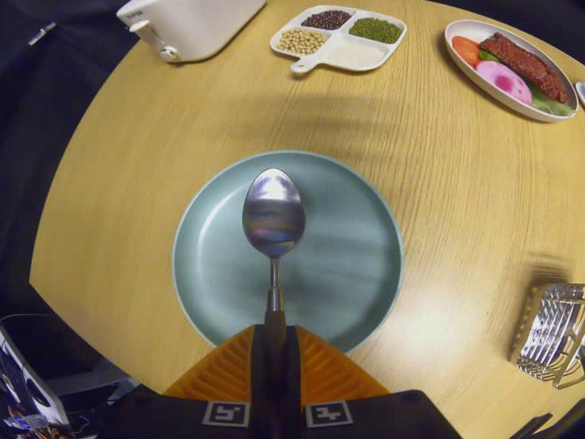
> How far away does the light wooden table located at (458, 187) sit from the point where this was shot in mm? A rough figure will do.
221
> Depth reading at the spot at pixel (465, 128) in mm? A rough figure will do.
230
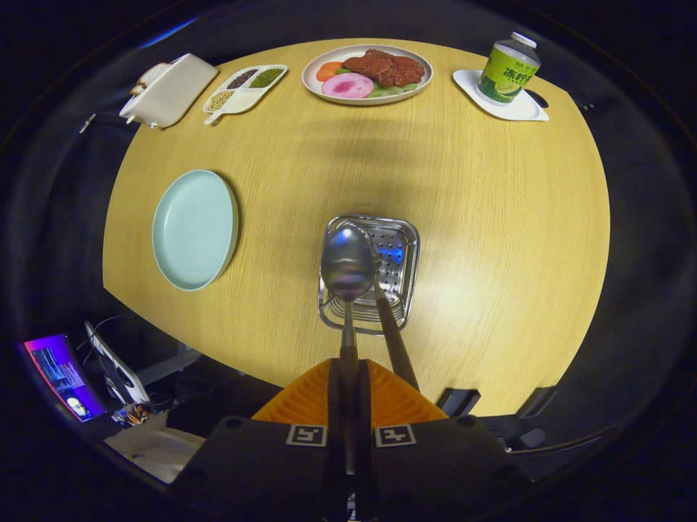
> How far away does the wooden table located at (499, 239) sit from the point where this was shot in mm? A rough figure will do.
244
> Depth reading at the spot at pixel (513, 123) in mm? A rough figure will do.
222
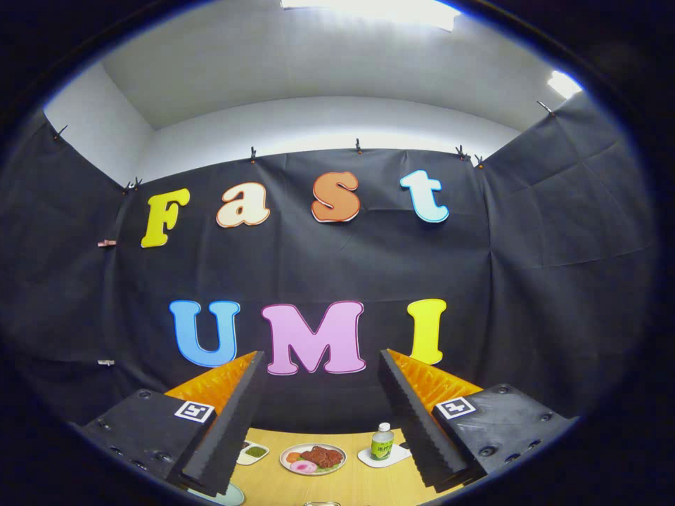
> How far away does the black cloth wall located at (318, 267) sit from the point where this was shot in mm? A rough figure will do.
792
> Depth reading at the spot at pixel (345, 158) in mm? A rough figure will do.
917
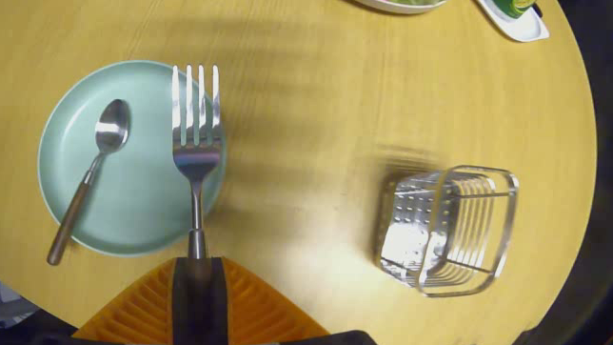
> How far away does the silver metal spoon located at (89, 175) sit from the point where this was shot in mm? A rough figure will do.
246
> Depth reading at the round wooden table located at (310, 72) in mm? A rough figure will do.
296
